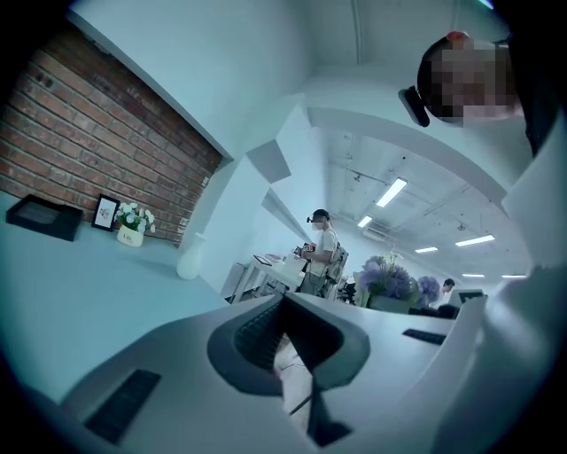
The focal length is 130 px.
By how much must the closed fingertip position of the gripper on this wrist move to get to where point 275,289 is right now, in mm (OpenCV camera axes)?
(-139, 1074, 2208)

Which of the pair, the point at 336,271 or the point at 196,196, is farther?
the point at 336,271

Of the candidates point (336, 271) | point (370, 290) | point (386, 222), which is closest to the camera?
point (370, 290)

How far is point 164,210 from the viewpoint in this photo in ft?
2.115

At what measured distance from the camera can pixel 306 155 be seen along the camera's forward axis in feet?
5.581

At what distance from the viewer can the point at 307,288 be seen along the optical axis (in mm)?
1449

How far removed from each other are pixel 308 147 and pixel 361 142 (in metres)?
1.148

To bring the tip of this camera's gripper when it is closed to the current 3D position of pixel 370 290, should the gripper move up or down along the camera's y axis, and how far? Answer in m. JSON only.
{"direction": "down", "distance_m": 0.050}

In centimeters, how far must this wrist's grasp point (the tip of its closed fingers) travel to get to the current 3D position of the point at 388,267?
16.6

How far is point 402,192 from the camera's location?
2.527 m

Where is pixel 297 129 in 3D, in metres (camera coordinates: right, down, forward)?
(0.109, -0.771, 0.894)

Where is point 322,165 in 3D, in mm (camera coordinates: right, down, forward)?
(791, -1280, 2511)

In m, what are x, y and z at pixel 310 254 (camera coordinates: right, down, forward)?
(0.321, 0.315, 1.528)

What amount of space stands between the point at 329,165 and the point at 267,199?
2248 mm

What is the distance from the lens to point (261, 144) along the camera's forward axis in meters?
0.756

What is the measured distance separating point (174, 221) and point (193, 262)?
43.3 centimetres

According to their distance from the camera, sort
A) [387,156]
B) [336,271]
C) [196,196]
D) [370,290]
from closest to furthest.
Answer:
[370,290], [196,196], [336,271], [387,156]

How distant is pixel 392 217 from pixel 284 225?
3.917 m

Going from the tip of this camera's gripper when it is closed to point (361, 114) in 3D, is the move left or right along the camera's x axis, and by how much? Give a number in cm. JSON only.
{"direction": "right", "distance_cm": 58.0}

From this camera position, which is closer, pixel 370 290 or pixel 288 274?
pixel 370 290

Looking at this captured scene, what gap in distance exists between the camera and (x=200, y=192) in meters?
0.829

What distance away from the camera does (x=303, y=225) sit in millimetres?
2824

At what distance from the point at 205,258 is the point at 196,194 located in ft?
1.454

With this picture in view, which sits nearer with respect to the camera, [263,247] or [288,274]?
[288,274]

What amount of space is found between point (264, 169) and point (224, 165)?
303mm

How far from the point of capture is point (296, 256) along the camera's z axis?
165.7 cm

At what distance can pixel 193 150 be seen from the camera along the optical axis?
0.655 m
